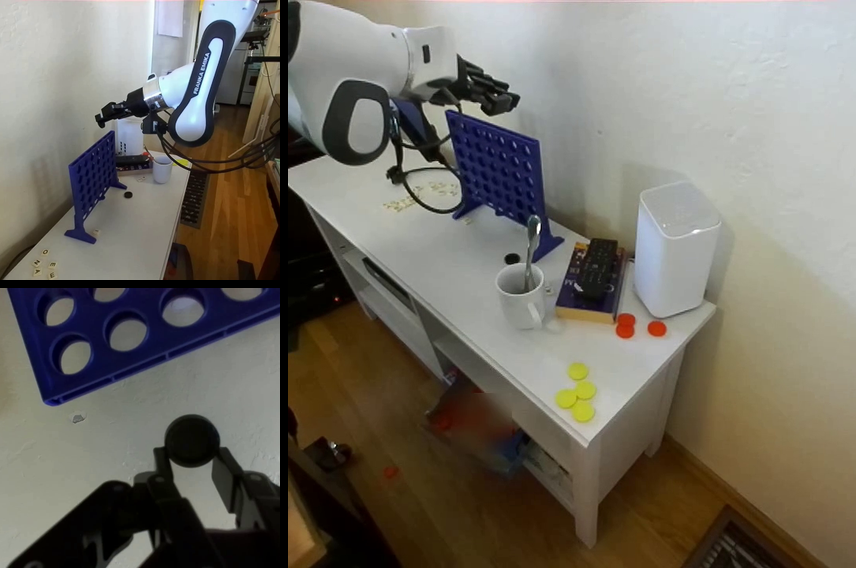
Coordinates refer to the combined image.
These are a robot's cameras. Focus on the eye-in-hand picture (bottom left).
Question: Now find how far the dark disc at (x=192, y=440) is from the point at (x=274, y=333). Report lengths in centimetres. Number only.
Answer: 22.8

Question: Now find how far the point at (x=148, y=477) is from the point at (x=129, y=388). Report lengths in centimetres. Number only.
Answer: 21.0

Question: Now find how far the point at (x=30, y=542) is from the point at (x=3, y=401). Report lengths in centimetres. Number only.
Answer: 16.4

